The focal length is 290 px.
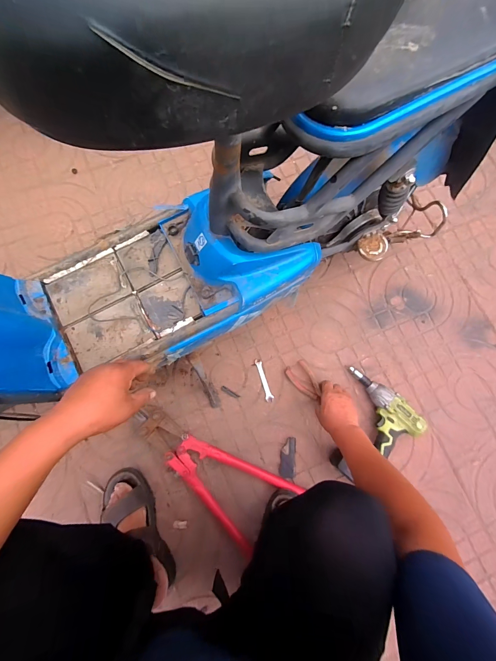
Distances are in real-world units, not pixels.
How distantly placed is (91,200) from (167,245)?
1.568 feet

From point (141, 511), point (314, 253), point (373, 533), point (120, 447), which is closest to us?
point (373, 533)

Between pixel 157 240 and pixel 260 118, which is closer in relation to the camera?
pixel 260 118

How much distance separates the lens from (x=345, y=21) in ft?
0.53

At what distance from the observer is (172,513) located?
714mm

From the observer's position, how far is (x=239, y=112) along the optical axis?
0.608 feet

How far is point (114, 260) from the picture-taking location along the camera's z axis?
0.58 meters

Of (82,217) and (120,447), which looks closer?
(120,447)

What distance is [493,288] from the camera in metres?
0.85

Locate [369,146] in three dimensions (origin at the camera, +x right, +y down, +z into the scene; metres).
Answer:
(0.142, -0.216, 0.335)

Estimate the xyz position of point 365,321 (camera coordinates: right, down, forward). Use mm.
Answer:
(336, -27, 820)

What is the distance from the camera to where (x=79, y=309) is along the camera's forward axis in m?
0.56

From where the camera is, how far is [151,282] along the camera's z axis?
0.57 m

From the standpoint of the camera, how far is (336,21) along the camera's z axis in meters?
0.16

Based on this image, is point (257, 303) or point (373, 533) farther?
point (257, 303)

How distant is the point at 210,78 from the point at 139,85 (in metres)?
0.04

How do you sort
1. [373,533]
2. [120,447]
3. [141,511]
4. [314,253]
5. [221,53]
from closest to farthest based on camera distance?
[221,53] → [373,533] → [314,253] → [141,511] → [120,447]

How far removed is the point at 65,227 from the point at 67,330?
1.544 ft

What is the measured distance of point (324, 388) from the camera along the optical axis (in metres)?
0.72

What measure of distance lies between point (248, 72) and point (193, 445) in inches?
28.18

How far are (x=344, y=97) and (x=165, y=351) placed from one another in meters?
0.46

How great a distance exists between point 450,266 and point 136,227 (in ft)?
2.87

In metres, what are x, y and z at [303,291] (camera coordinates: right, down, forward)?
(0.158, -0.112, 0.821)
